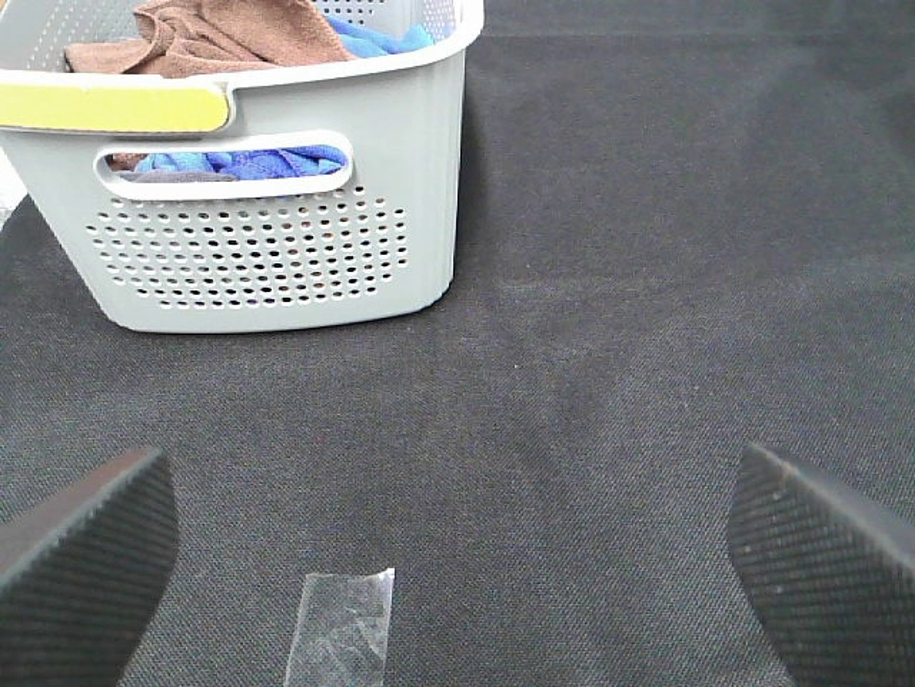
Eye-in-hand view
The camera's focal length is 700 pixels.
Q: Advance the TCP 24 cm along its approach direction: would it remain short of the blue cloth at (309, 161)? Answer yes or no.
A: Yes
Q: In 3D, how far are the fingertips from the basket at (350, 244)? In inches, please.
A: The fingertips are 11.6 in from the basket at (350, 244).
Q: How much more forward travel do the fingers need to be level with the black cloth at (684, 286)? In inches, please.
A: Roughly 13.7 in ahead of the tips.
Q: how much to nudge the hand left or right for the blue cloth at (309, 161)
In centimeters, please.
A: From here, 8.5 cm to the left.
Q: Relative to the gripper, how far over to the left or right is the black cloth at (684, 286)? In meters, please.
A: Estimate: 0.159 m to the right.
